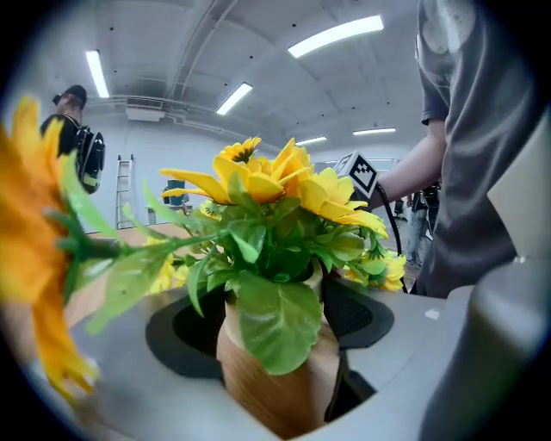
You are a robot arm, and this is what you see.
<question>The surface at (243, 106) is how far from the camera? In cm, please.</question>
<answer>The surface at (243, 106) sits about 328.2 centimetres away.</answer>
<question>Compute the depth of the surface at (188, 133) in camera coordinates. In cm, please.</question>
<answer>The camera is 293.2 centimetres from the surface at (188, 133).</answer>
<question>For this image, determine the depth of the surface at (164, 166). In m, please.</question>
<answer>Its depth is about 2.691 metres.</answer>
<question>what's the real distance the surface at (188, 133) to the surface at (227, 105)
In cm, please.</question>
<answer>158.0 centimetres</answer>
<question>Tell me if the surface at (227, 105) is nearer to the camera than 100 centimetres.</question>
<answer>no</answer>
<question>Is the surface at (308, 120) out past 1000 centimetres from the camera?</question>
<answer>no</answer>
